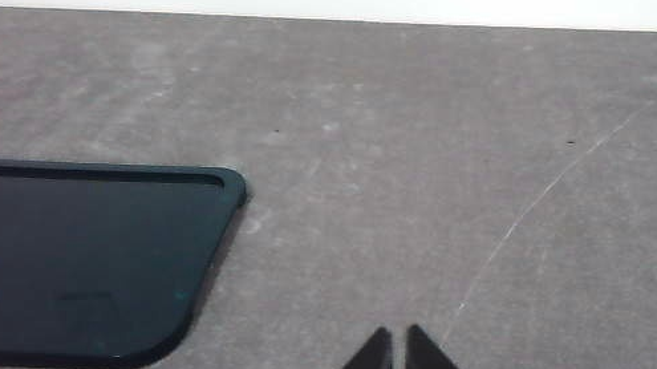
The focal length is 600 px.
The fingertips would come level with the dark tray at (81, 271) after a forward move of 17.0 cm.
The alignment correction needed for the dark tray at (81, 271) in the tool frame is 16.1 cm left and 7.2 cm down.
